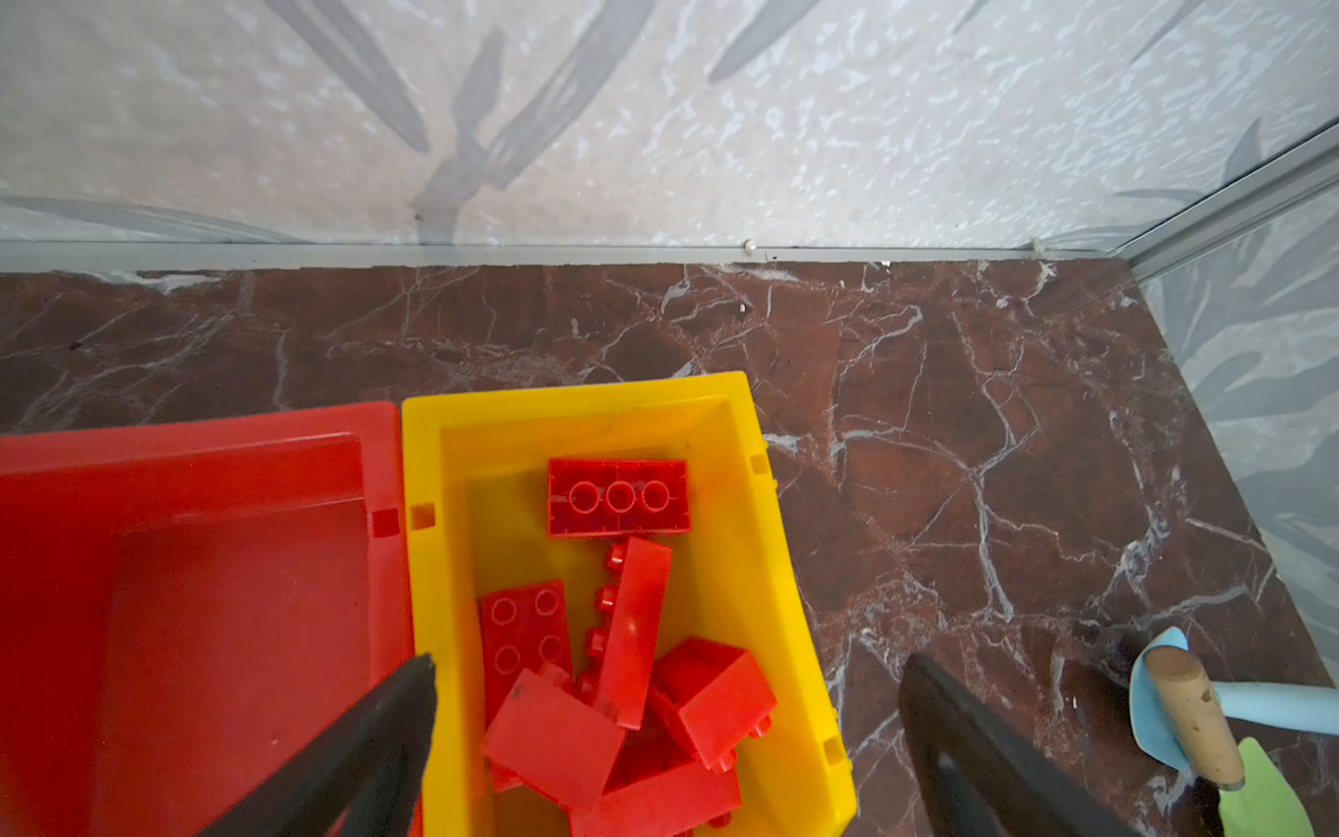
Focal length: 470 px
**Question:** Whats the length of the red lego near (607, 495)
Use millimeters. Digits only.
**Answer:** 61

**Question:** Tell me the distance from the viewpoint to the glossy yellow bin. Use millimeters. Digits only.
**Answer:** 164

